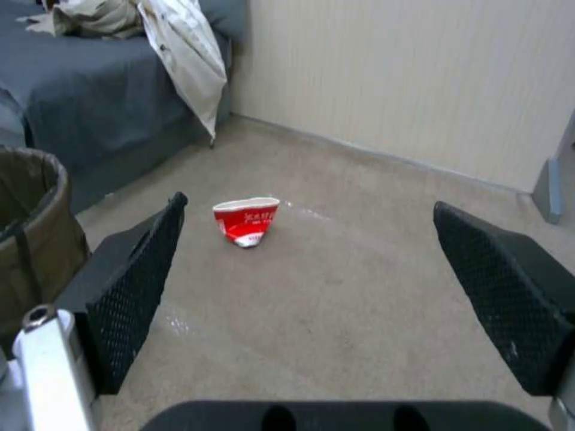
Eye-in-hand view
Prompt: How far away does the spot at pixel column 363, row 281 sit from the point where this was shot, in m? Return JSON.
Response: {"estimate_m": 0.67}

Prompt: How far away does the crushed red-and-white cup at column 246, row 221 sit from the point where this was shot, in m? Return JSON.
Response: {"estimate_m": 0.72}

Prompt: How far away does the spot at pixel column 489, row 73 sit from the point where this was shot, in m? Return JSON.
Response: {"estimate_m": 0.92}

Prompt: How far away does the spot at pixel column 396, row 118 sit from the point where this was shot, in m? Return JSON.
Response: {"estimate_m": 1.08}

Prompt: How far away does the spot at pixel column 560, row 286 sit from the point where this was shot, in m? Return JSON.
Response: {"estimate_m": 0.08}

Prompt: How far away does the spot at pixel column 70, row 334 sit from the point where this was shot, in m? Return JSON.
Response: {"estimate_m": 0.07}

